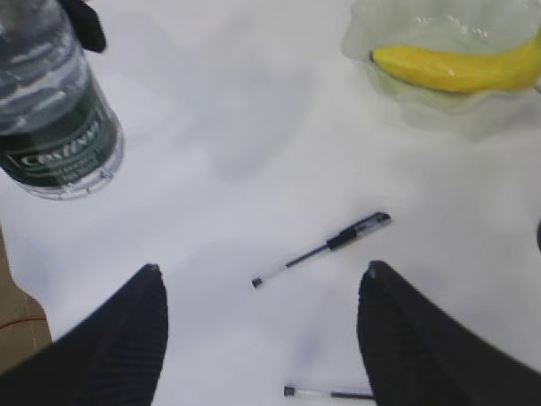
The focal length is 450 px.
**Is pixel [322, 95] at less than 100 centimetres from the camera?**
yes

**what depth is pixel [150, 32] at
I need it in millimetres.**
roughly 642 millimetres

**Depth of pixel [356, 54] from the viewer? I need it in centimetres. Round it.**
roughly 52 centimetres

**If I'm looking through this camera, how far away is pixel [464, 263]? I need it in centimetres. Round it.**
roughly 43 centimetres

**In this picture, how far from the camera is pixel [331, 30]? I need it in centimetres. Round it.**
roughly 59 centimetres

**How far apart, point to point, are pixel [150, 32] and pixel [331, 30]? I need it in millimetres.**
roughly 262 millimetres

